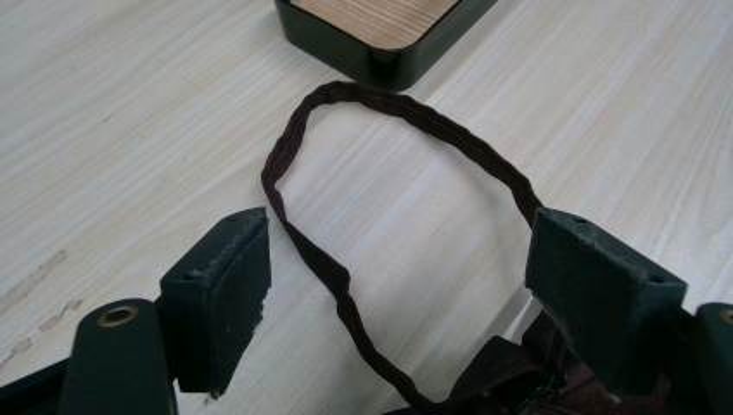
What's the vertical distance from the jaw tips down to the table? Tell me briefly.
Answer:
I'd estimate 5 cm.
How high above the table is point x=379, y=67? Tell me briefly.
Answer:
Its height is 2 cm.
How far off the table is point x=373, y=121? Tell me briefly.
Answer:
It's 0 cm up.
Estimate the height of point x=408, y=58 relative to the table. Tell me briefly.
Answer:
It's 2 cm up.
